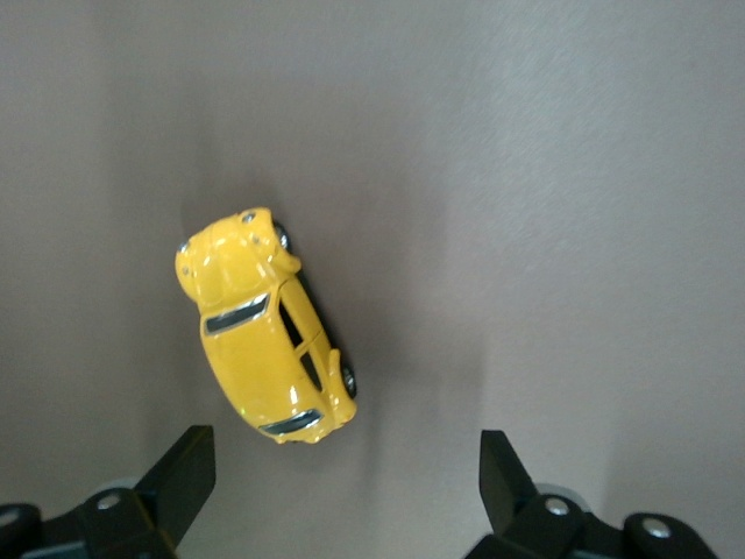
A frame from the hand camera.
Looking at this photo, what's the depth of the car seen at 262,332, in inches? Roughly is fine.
7 in or so.

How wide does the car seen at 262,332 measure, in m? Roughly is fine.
Just about 0.05 m.

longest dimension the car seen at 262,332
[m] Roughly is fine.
Around 0.10 m, longest side.

